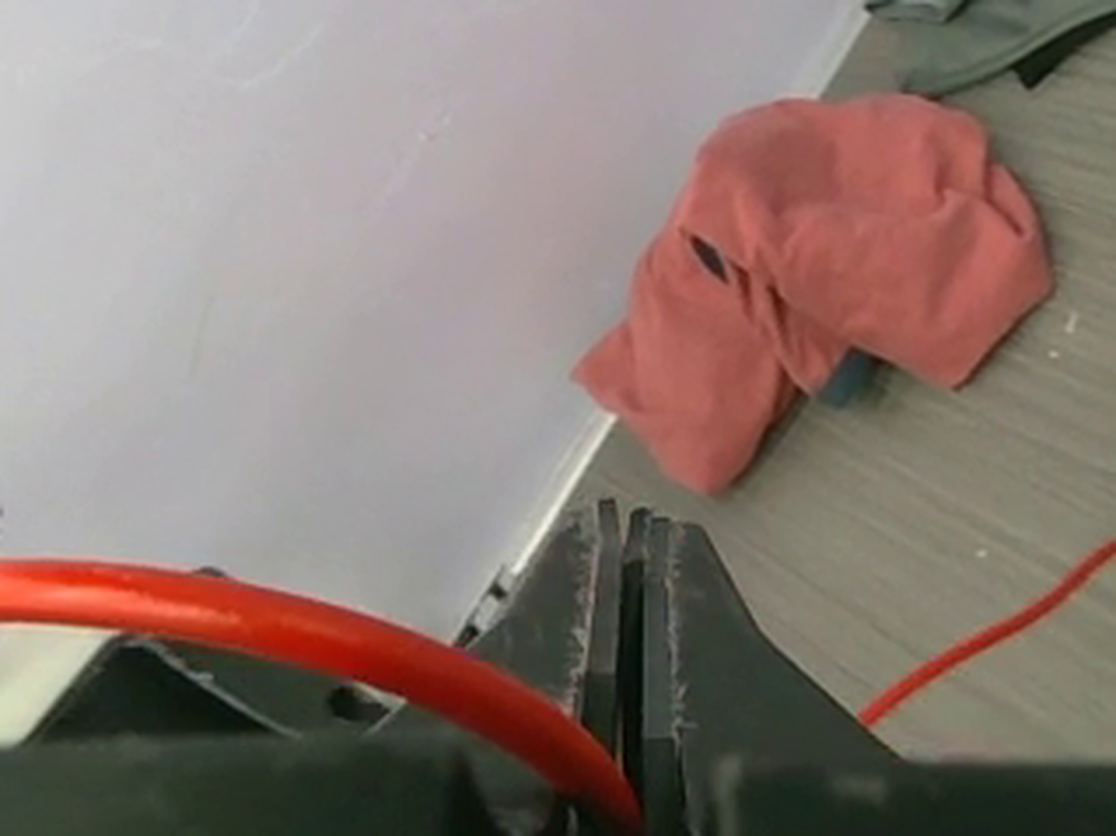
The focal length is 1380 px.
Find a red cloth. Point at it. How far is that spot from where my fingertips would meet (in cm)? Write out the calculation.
Where the fingertips would meet: pixel (640, 545), depth ≈ 14.9 cm
Red cloth: pixel (865, 225), depth ≈ 66.5 cm
Ahead = object depth - fingertip depth = 66.5 - 14.9 = 51.6 cm
Right of the fingertips ≈ 9.9 cm
Down from the fingertips ≈ -9.3 cm
Straight-line distance = sqrt(ahead^2 + right^2 + down^2) = sqrt(51.6^2 + 9.9^2 + (-9.3)^2) = 53.4 cm
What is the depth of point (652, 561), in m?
0.12
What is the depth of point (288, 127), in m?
0.73
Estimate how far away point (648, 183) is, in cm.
86.9
